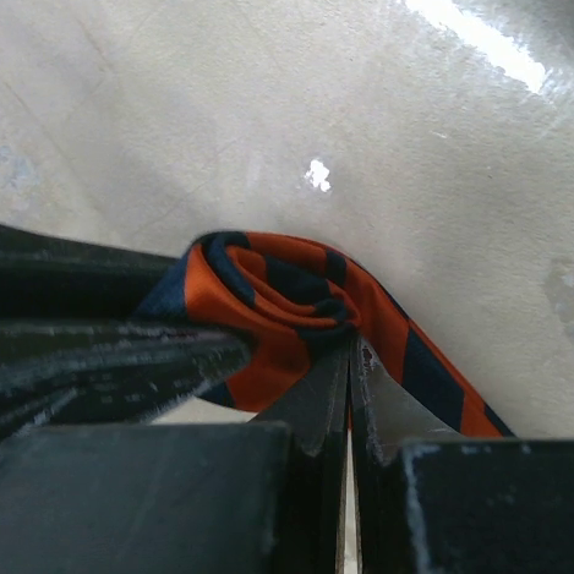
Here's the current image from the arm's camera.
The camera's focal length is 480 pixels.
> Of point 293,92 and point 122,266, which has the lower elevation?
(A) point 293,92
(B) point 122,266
(A) point 293,92
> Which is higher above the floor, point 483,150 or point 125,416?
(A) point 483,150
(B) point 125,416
(B) point 125,416
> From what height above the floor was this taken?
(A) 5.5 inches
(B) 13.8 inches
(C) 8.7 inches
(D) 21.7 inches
(A) 5.5 inches
